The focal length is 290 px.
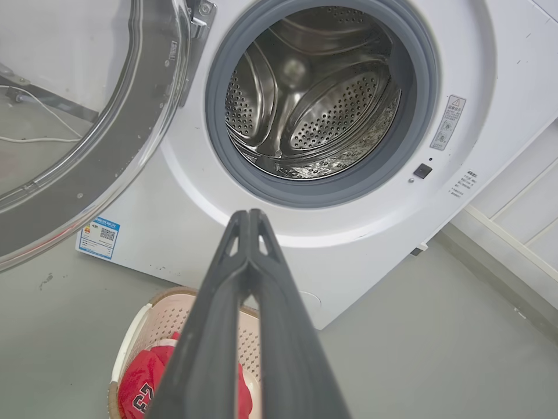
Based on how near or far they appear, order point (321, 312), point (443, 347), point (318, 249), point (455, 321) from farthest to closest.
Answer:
point (455, 321), point (443, 347), point (321, 312), point (318, 249)

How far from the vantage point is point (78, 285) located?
54.0 cm

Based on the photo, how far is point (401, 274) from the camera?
1.220 meters

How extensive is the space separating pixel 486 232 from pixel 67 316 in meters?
2.109

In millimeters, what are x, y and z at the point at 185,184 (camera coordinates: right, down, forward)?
(-162, -44, 485)

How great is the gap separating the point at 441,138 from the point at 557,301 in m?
1.842

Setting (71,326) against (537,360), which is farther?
(537,360)

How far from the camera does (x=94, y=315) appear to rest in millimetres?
515

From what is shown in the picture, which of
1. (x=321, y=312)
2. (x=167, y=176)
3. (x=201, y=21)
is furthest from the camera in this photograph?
(x=321, y=312)

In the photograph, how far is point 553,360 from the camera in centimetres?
128.2

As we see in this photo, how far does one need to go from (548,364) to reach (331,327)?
113.9 centimetres

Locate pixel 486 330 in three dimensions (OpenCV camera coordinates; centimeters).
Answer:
(83.3, 48.9, 120.6)

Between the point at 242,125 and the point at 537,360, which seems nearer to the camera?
the point at 242,125

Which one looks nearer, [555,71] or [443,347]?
[555,71]

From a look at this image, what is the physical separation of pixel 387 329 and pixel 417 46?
809 mm

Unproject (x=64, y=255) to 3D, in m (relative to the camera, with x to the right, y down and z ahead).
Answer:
(-0.458, 0.098, 0.570)

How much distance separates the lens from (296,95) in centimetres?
78.6

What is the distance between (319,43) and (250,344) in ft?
2.317

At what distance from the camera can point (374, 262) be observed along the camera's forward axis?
0.595 metres

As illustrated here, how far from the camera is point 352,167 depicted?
532 mm

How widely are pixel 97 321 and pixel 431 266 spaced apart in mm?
1388

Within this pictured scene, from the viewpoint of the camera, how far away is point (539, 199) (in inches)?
63.58

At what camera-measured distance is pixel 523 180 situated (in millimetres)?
1646
